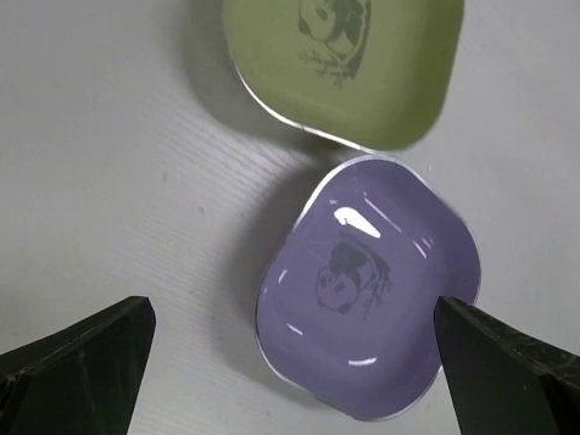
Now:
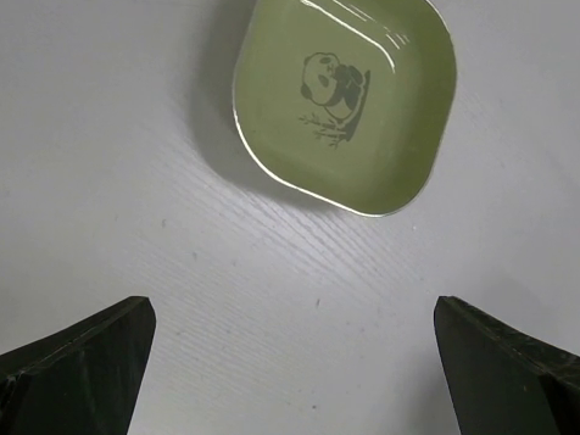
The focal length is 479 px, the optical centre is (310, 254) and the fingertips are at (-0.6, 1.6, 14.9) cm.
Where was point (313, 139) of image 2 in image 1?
[316, 78]
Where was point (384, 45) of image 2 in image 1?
out of view
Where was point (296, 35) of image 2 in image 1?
out of view
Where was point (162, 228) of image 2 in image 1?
[164, 181]
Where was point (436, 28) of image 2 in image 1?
out of view
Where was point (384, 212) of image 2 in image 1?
[400, 147]
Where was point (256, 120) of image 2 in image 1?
[254, 60]
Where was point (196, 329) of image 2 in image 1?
[209, 286]
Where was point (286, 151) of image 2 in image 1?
[290, 92]
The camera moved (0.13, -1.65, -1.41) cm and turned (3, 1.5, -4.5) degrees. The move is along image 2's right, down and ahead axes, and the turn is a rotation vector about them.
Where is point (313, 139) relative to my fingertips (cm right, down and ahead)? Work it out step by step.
Same point in image 1: (316, 78)
Lens distortion: small
With the camera's turn undone = (316, 78) rotated by (-3, -1.5, 4.5) degrees = (316, 106)
Disparity in y = 106 - 139 = -33 px
Pixels from centre = 106 - 254 = -148 px
Depth = (focal length * move down - pixels from centre * move ahead) / disparity = (479 * (-1.65) - (-148) * (-1.41)) / (-33) = (-790.35 - 208.68) / (-33) = -999.03 / (-33) = 30.3 cm
Right of the camera = (x - centre x) * depth / focal length = (313 - 310) * 30.3 / 479 = 0.2 cm
Down from the camera = (y - centre y) * depth / focal length = (139 - 254) * 30.3 / 479 = -7.3 cm
From the fingertips = (right, down, depth) - fingertips = (0.2, -7.3, 30.3) - (-0.6, 1.6, 14.9) = (0.8, -8.9, 15.4) cm
Between the fingers? no
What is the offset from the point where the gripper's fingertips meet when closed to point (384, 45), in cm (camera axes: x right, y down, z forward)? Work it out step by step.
Same point in image 1: out of view, so can't triangulate
Estimated depth ~ 31.0 cm
Right of the camera = (x - centre x) * depth / focal length = (384 - 310) * 31.0 / 479 = 4.8 cm
Down from the camera = (y - centre y) * depth / focal length = (45 - 254) * 31.0 / 479 = -13.5 cm
From the fingertips = (right, down, depth) - fingertips = (4.8, -13.5, 31.0) - (-0.6, 1.6, 14.9) = (5.4, -15.1, 16.1) cm
Between the fingers? no
